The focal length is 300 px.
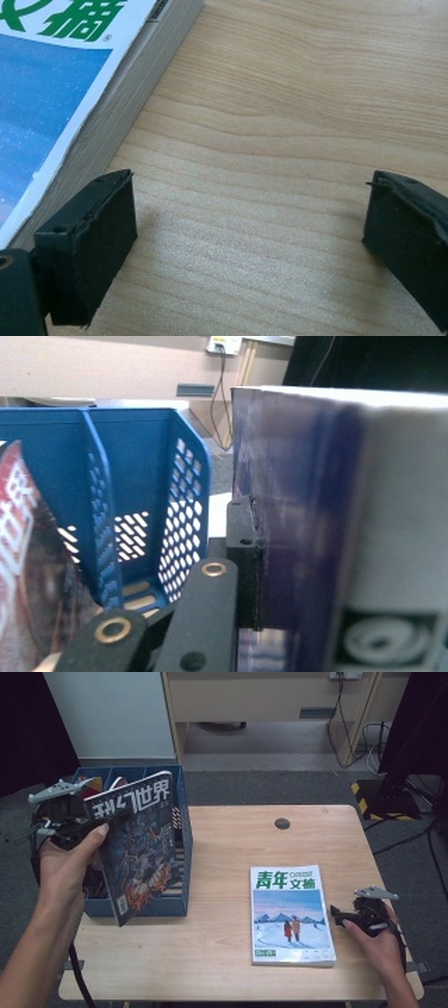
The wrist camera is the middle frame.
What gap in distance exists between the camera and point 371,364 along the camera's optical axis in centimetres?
144.9

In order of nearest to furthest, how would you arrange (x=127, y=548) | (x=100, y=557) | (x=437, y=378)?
(x=100, y=557)
(x=127, y=548)
(x=437, y=378)

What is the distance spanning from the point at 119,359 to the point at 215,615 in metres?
1.531

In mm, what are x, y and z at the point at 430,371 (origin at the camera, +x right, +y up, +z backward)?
(870, 558, -1239)

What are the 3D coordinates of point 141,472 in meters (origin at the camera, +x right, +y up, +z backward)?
(-0.089, 0.034, -0.330)

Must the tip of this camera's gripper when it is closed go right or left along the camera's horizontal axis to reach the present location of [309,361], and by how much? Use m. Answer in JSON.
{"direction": "right", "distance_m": 0.406}

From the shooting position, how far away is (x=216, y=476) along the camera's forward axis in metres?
1.750

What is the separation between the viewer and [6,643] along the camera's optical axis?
6.88 inches

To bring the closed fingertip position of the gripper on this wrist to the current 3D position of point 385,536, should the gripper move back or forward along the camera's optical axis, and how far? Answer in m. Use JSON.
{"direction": "back", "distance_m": 0.072}

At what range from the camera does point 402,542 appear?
4.1 centimetres

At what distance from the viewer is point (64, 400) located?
1.507 meters

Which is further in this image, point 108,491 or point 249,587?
point 108,491

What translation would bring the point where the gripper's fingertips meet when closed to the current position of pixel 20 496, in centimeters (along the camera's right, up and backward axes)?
(-16.2, 1.3, -11.3)

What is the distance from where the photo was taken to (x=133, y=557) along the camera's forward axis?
42.1 centimetres

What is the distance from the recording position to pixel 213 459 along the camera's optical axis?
1.880 metres

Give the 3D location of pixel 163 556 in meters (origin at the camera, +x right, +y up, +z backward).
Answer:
(-0.082, -0.071, -0.414)

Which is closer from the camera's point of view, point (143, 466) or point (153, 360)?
point (143, 466)

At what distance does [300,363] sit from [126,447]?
1.421m

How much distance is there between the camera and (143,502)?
0.360m

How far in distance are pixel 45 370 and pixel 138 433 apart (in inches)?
49.64

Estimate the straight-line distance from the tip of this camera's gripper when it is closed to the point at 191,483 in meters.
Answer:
0.191

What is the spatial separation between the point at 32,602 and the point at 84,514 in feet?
0.413

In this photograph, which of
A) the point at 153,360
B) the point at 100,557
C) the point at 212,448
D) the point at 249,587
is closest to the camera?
the point at 249,587

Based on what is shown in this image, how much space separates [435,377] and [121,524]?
4.705ft

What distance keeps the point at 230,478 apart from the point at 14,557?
1.589 meters

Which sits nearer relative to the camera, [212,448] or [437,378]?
[437,378]

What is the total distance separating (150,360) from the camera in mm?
1422
